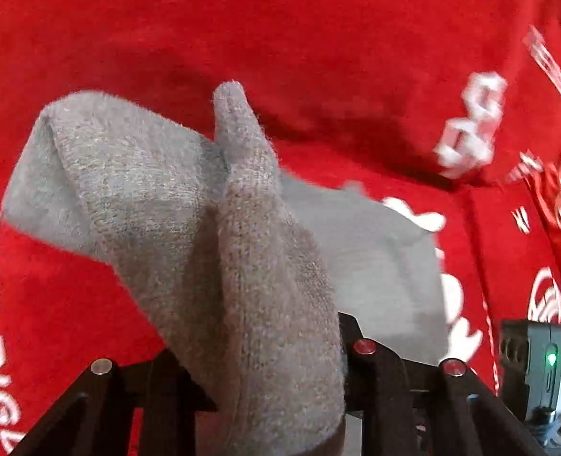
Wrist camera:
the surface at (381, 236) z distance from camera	32 cm.
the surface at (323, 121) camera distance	23 cm.
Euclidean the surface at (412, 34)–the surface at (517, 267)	53 cm.
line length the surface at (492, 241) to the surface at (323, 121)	42 cm.
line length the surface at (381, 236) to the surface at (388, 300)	7 cm.
